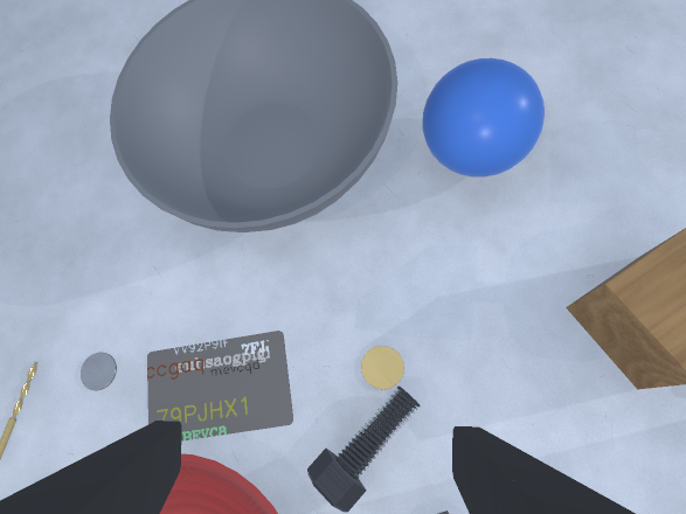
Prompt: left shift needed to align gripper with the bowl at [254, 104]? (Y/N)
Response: Y

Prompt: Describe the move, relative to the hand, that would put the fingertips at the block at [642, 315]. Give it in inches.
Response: 5.7 inches to the right, 1.0 inches up and 3.2 inches forward

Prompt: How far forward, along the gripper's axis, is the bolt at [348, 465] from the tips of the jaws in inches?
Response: 4.2 inches

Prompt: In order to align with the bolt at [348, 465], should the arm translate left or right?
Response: right

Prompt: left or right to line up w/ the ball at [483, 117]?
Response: right

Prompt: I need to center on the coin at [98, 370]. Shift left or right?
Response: left

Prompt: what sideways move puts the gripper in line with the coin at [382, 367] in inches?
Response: 1.5 inches to the right

